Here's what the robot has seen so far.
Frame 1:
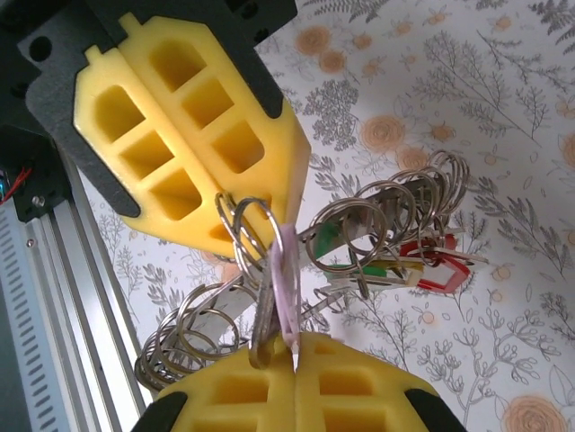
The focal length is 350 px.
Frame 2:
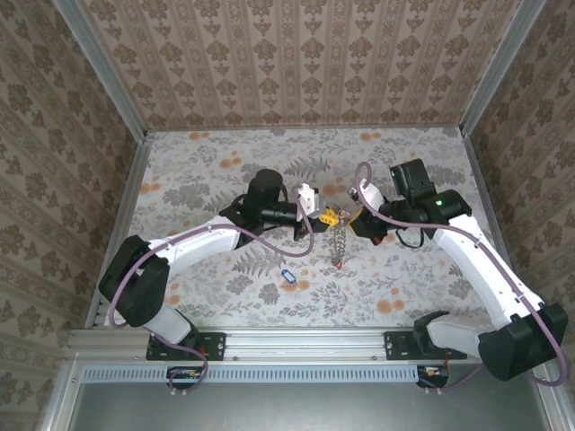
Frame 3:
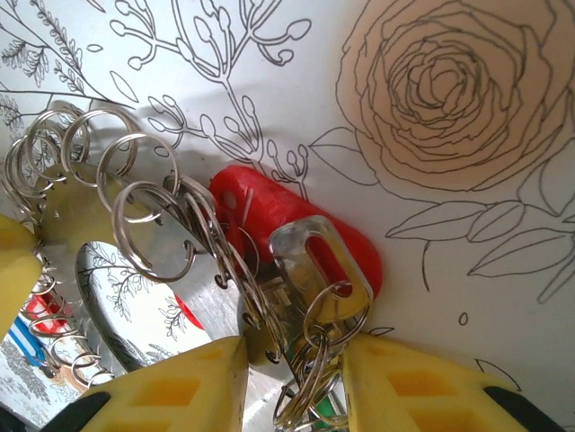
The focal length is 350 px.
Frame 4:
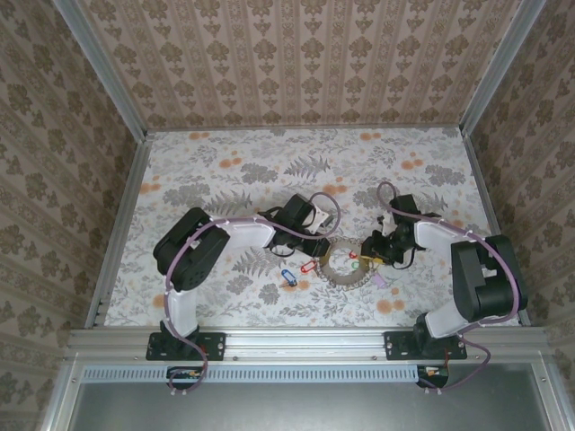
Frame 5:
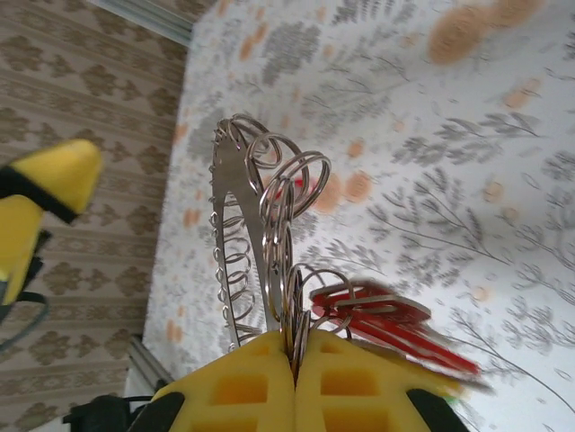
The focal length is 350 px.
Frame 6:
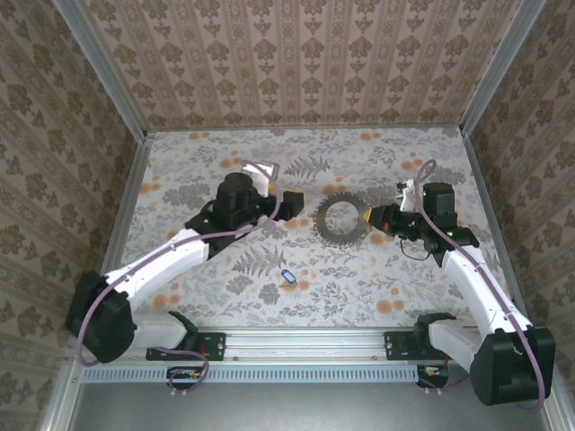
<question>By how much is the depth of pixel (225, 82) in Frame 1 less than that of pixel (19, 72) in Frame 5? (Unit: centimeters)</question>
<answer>58.9</answer>
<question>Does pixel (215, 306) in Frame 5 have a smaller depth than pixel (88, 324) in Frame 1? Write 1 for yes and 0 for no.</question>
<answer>0</answer>
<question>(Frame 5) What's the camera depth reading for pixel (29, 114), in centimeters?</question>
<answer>67.9</answer>
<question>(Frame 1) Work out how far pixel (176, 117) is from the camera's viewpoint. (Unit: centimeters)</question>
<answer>8.2</answer>
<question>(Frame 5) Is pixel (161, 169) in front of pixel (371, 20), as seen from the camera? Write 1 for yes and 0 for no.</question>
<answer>0</answer>
